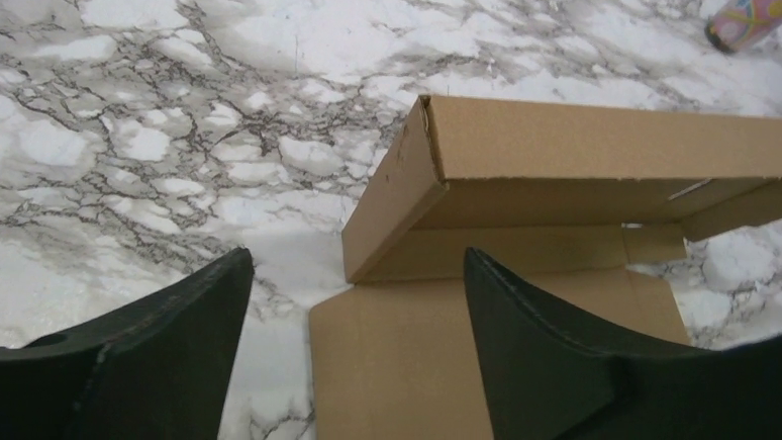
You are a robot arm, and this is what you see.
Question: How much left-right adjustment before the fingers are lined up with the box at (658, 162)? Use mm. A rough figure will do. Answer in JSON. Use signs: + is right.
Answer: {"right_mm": 105}

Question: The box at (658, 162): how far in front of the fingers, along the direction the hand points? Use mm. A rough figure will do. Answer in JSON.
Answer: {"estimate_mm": 26}

